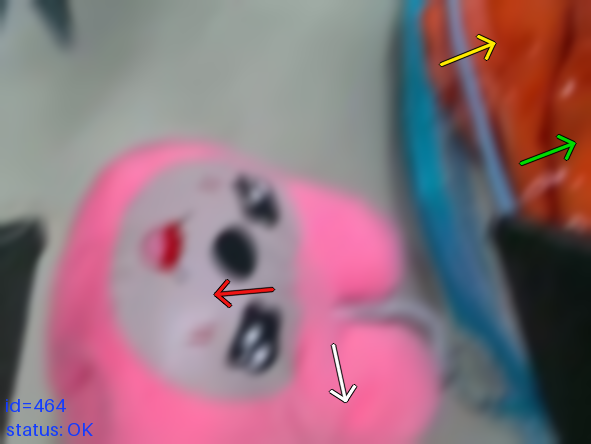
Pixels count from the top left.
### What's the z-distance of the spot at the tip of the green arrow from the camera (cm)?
20.0 centimetres.

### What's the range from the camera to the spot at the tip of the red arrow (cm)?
13.6 centimetres.

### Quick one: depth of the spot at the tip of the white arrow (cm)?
15.0 centimetres.

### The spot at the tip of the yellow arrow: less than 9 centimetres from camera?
No.

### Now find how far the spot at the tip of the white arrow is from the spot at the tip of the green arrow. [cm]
10.8 centimetres.

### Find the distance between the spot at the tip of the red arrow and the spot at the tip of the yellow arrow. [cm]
14.8 centimetres.

